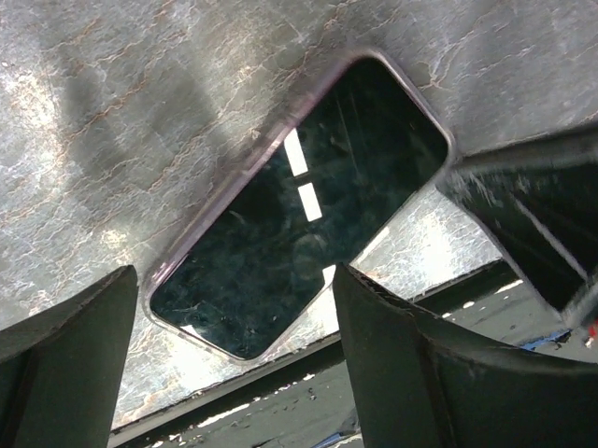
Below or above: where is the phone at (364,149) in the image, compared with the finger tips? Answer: above
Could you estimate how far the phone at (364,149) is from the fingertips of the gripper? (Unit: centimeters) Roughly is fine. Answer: 8
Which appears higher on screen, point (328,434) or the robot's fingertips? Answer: the robot's fingertips
